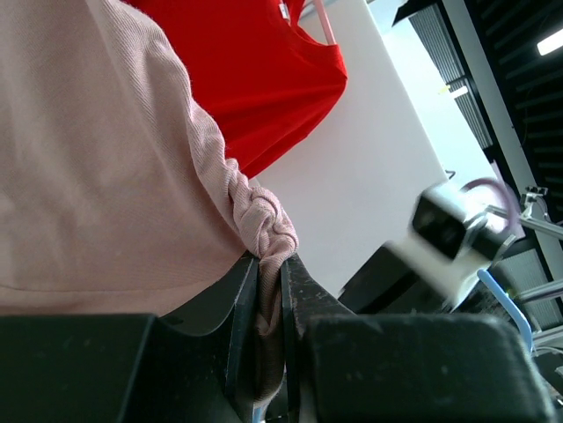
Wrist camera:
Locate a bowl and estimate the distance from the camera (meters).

no bowl in this image

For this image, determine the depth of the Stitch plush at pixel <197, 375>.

no Stitch plush in this image

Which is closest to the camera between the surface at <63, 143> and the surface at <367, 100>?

the surface at <63, 143>

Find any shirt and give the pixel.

<106, 175>

